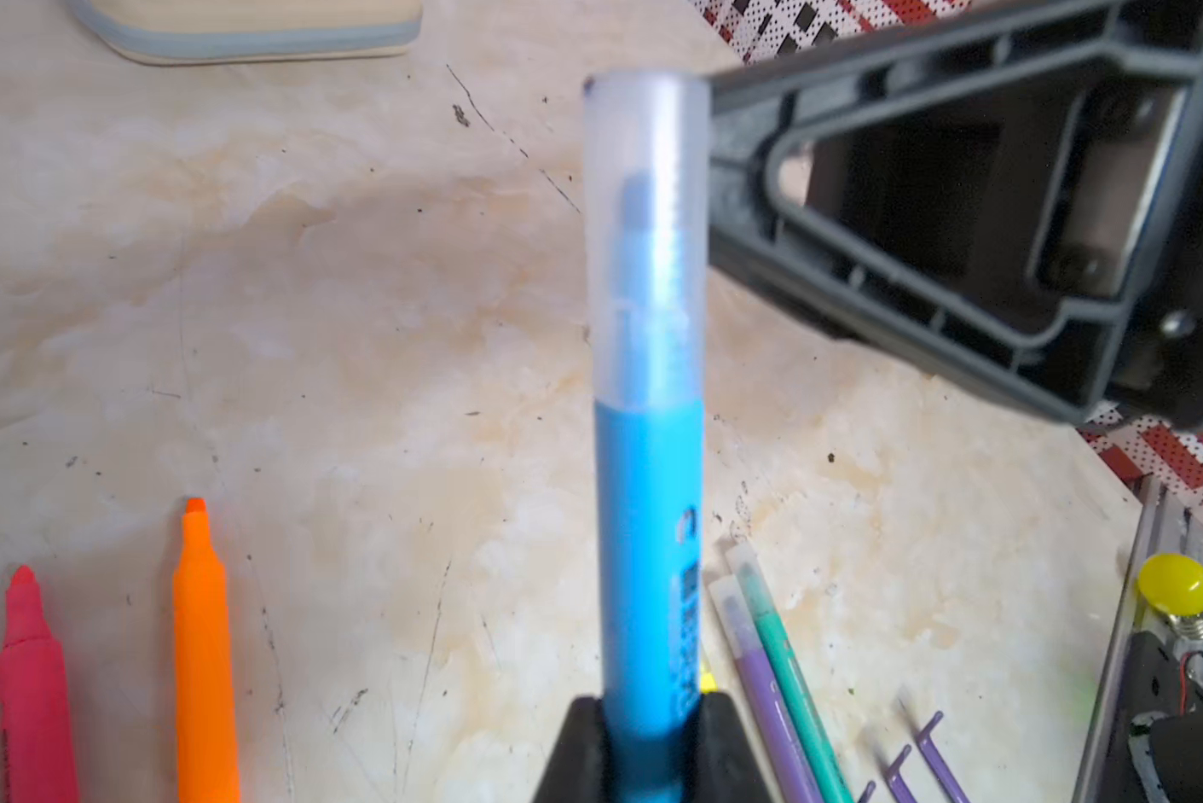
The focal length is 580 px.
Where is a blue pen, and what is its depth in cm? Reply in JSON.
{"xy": [646, 111], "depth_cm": 6.0}
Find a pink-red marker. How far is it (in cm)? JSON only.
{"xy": [32, 687], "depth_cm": 17.4}
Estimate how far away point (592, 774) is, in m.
0.074
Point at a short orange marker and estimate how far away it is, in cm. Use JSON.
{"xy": [208, 751], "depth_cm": 18.4}
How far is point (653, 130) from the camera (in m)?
0.060
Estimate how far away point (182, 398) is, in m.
0.239
